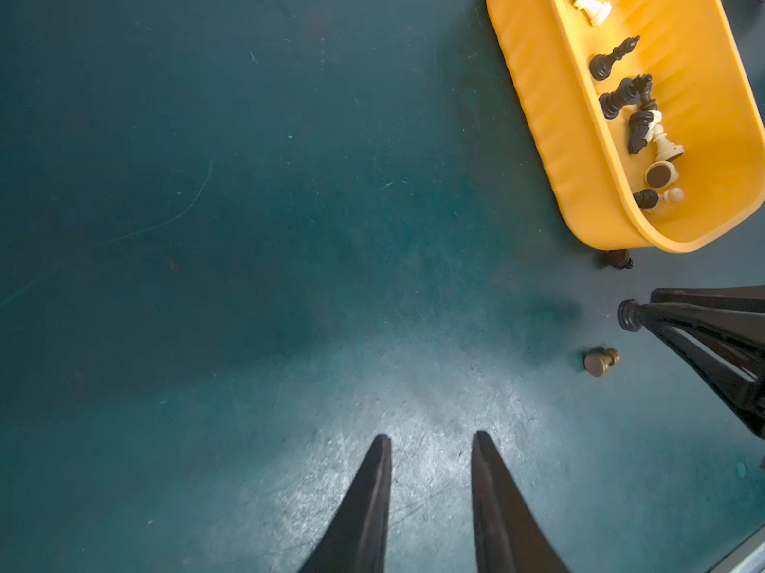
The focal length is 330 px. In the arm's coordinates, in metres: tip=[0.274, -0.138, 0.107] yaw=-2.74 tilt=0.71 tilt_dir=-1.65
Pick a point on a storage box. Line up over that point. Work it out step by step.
Storage box: at (538, 91)
Going straight down, the gripper lands at: (367, 394)
Error right in the image: about 0.106 m
Error up in the image: about 0.182 m
Image right, in the arm's axes = (cos(yaw), sin(yaw)) = (cos(-2.74), sin(-2.74)) = (-0.920, -0.391)
Image up, in the arm's axes = (-sin(yaw), cos(yaw)) = (0.391, -0.920)
Move = error right * image right + error up * image up = 0.106 * (-0.920, -0.391) + 0.182 * (0.391, -0.920) = (-0.026, -0.209) m
New position = tip + move = (0.274, -0.138) + (-0.026, -0.209) = (0.248, -0.347) m
Distance to move = sqrt((-0.026)^2 + (-0.209)^2) = 0.211 m
Lined up before the move (within 0.02 m)? 0.211 >= 0.02, so no
